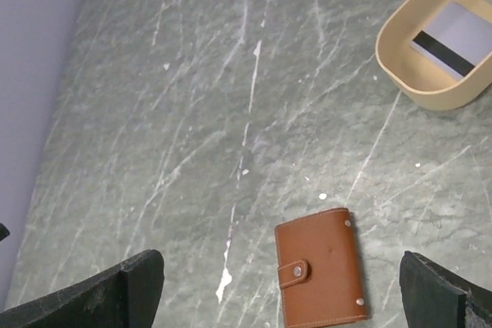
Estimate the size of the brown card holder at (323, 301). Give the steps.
Physical size ≈ 10.4 cm
Opposite edges: (308, 216), (327, 326)
Size in the image = √((327 - 308)² + (326 - 216)²) = 112 px
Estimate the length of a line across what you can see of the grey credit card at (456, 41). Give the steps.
Physical size ≈ 5.6 cm
Opposite edges: (438, 65), (476, 15)
Size in the image = √((476 - 438)² + (65 - 15)²) = 63 px
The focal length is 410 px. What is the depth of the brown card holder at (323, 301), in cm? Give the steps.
Distance = focal length × physical size / size in the image = 410 × 10.4 / 112 = 38.1 cm
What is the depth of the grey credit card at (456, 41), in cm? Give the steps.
Distance = focal length × physical size / size in the image = 410 × 5.6 / 63 = 36.4 cm
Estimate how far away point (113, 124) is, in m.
0.660
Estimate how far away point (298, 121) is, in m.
0.456
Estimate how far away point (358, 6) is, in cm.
44.9
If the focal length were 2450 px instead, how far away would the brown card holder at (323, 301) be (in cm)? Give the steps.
Distance = focal length × physical size / size in the image = 2450 × 10.4 / 112 = 227.5 cm
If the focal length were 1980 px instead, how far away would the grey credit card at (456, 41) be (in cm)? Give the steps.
Distance = focal length × physical size / size in the image = 1980 × 5.6 / 63 = 176.0 cm
